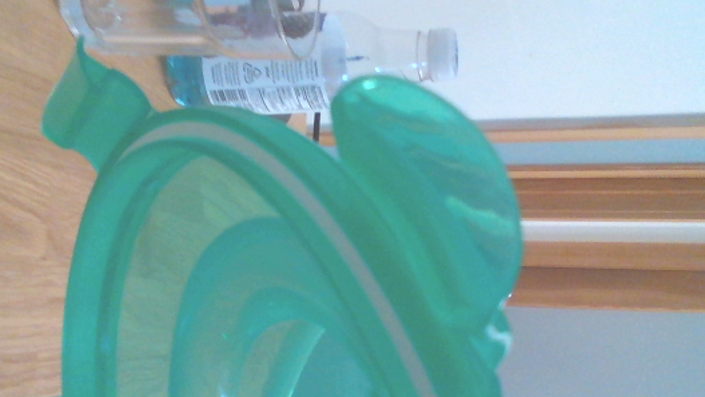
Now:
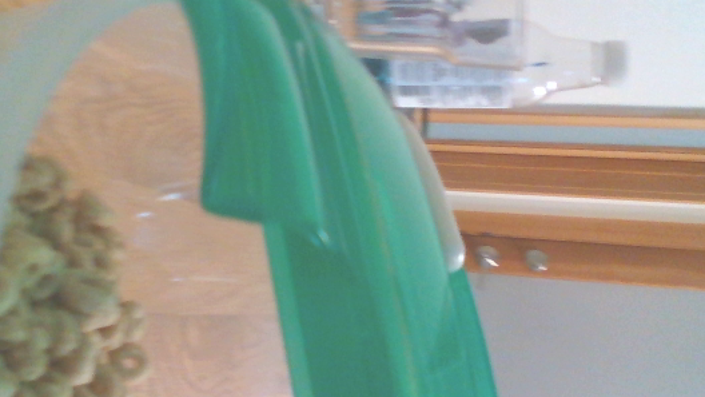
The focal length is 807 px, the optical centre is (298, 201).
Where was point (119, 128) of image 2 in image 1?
out of view
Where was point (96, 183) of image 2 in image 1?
out of view
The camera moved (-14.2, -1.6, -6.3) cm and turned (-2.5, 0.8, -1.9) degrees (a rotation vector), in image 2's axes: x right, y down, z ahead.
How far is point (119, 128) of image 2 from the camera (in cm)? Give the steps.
Same point in image 1: out of view, so can't triangulate
Estimated depth ≈ 32.7 cm
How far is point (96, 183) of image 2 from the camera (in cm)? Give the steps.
Same point in image 1: out of view, so can't triangulate
Estimated depth ≈ 31.1 cm
